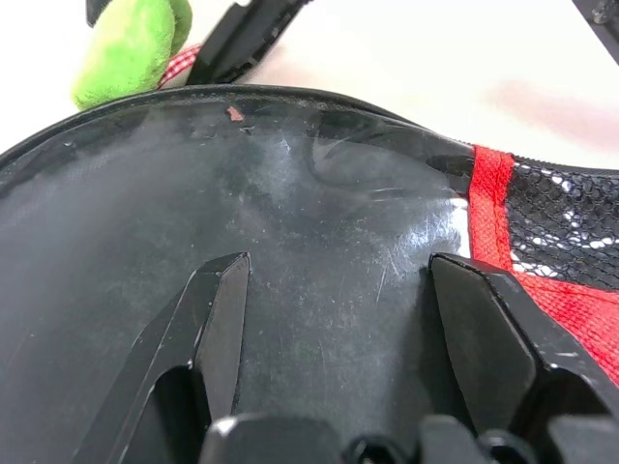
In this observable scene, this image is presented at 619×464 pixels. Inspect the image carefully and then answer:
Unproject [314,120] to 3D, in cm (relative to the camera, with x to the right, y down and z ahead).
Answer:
(0.2, -4.2, 14.3)

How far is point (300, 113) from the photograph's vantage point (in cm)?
14.5

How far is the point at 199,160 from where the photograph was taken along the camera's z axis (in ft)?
0.450

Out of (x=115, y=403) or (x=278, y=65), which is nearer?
(x=115, y=403)

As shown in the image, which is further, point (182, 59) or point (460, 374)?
point (182, 59)

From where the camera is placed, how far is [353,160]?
0.133 meters

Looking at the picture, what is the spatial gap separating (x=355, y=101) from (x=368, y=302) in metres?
0.078

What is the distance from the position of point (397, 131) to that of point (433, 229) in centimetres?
3.9

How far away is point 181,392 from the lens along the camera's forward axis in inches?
2.40

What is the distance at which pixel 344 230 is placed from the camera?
0.118 metres

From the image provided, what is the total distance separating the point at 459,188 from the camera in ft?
0.391

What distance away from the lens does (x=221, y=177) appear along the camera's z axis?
0.132m

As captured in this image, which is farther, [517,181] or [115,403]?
[517,181]

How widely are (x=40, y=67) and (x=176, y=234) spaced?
149 millimetres

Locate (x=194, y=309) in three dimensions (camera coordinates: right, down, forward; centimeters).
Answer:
(-2.1, 1.4, 7.0)

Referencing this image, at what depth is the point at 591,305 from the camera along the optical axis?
0.096 metres

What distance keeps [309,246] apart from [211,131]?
63 mm

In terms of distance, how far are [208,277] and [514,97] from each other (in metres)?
0.165

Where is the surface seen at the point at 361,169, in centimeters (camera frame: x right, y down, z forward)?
(1.8, -2.2, 13.1)

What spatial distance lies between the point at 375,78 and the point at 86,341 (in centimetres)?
16.2

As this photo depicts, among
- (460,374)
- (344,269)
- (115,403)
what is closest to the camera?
(115,403)

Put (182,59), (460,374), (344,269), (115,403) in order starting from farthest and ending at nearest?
(182,59)
(344,269)
(460,374)
(115,403)

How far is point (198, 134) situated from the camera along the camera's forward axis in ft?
0.471
